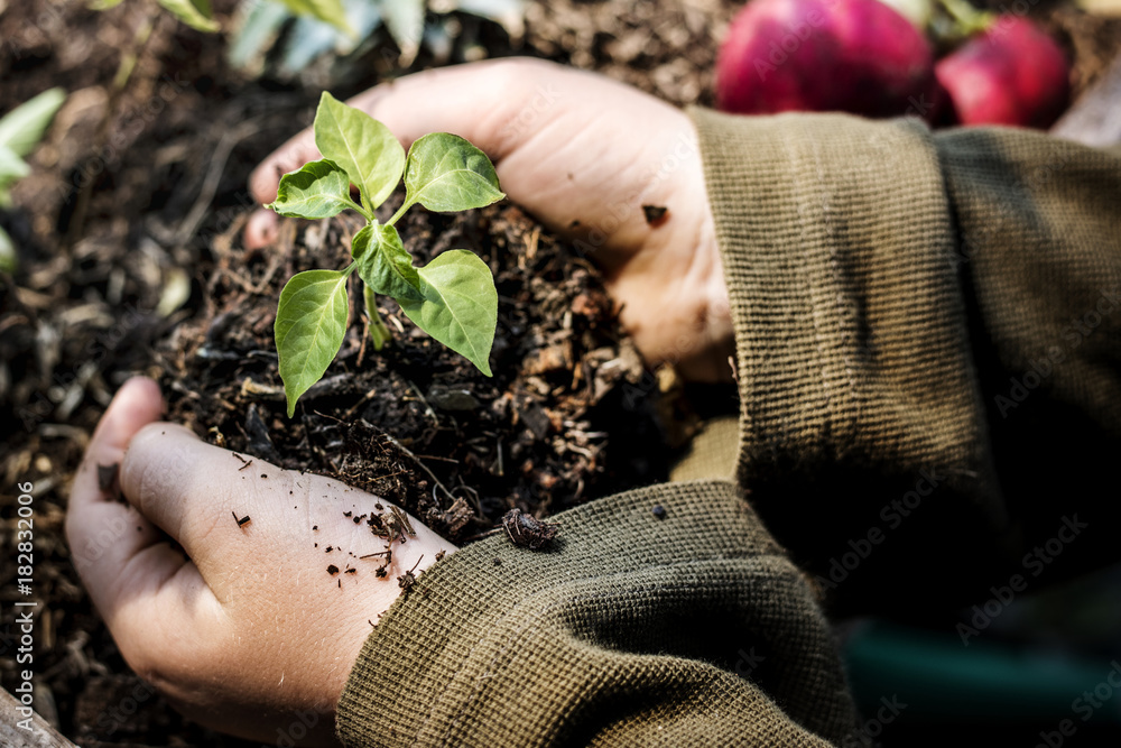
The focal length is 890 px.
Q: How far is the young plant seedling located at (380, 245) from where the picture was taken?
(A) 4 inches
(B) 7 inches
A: B
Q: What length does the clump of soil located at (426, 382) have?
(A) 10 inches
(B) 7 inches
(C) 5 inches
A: C
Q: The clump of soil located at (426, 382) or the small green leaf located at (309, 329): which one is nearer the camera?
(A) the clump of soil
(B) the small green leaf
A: B
